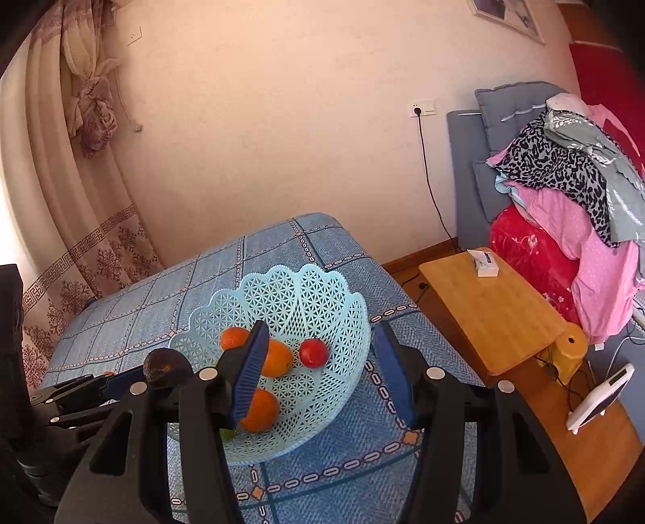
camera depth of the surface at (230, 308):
11 inches
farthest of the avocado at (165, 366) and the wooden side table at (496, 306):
The wooden side table
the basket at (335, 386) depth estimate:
7 inches
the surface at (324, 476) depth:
5 inches
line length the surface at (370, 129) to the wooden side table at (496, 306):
38 inches
